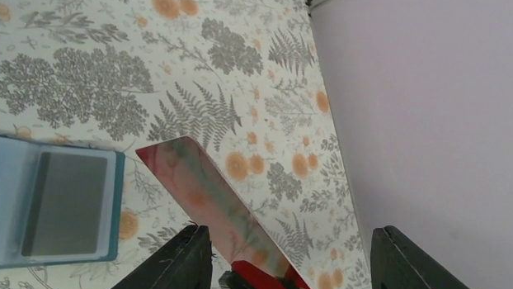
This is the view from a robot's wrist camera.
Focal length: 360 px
For the fingertips to be even with the card holder at (28, 194), the arm must advance 160 millimeters.
The side of the gripper that the card holder at (28, 194) is on is the left.
